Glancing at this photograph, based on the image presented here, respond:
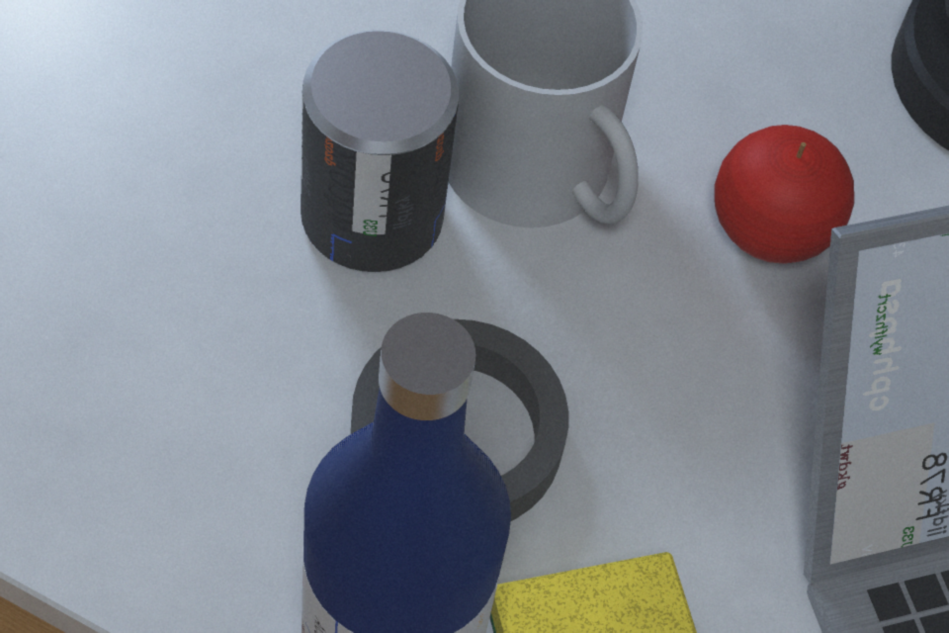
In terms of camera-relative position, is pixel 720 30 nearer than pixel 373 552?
No

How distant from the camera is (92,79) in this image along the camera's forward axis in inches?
40.03

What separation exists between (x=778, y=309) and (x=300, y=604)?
29.4 centimetres

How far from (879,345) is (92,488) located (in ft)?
1.21

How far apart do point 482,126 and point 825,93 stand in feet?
0.75

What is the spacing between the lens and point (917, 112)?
1039 millimetres

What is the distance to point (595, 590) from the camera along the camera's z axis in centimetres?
85.7

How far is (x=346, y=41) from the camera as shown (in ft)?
2.97

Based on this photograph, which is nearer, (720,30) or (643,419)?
(643,419)

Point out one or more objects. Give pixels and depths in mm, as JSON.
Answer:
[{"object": "can", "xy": [376, 149], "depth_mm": 876}, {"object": "bottle", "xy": [407, 500], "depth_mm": 646}]

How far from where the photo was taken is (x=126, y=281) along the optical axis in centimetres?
95.3

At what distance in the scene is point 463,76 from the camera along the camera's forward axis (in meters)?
0.92

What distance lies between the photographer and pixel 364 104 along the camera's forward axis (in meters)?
0.89

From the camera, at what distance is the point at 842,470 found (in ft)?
2.79

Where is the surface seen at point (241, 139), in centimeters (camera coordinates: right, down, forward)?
(-12.3, -9.4, 100.4)

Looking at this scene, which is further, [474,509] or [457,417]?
[474,509]

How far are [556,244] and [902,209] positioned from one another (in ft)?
0.63

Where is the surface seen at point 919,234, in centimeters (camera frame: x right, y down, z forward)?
(18.5, -3.4, 78.9)
